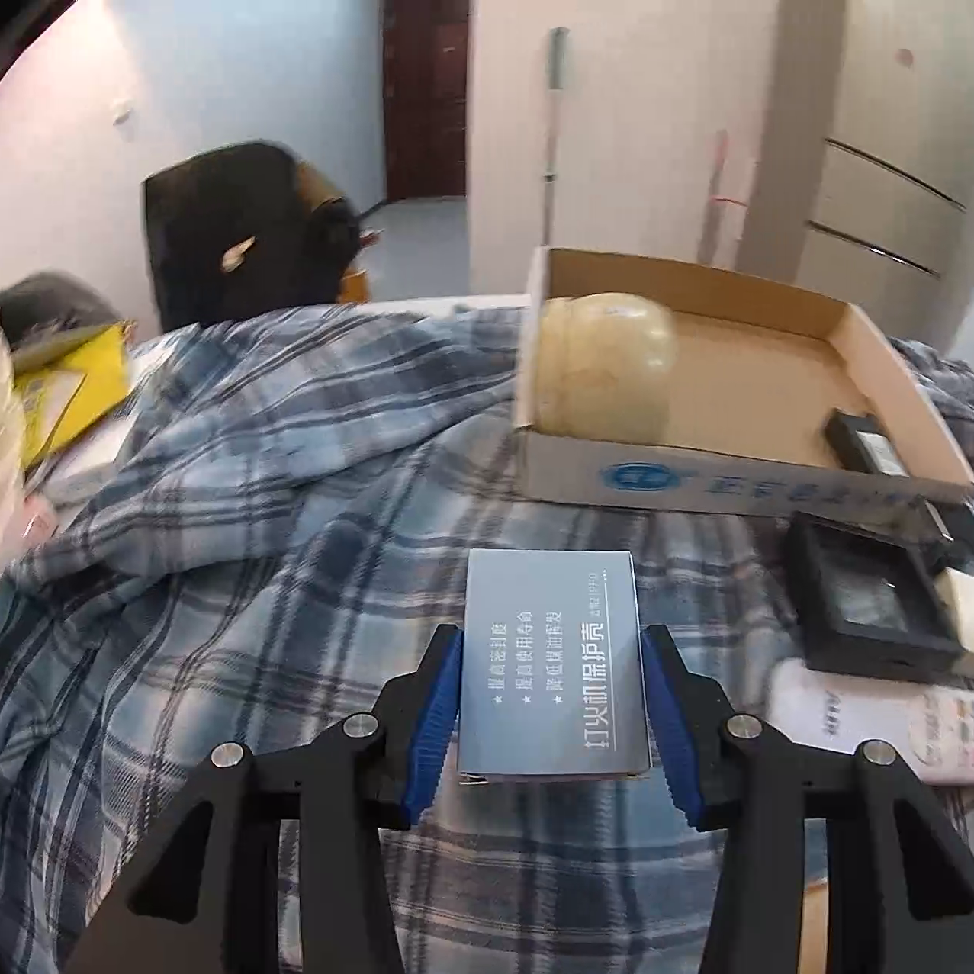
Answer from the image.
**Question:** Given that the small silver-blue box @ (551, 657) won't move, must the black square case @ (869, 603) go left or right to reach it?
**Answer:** Left.

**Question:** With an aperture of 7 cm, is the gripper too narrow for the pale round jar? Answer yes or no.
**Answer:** No.

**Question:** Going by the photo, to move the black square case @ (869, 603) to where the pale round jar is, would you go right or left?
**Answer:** Left.

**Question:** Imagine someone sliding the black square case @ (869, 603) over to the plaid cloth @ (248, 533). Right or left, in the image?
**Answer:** Left.

